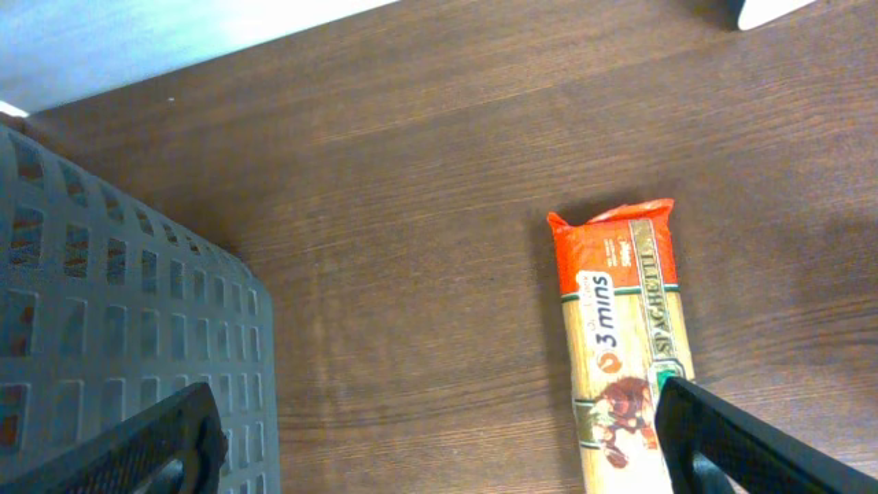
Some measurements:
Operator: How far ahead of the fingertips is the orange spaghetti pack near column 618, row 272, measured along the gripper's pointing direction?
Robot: 8.4 in.
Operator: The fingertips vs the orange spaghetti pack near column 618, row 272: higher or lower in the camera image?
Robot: Lower.
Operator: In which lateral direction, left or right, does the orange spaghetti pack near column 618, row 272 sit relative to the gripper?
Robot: Right.
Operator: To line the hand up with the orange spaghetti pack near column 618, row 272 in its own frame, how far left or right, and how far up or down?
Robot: Right 5.1 in, down 3.4 in.
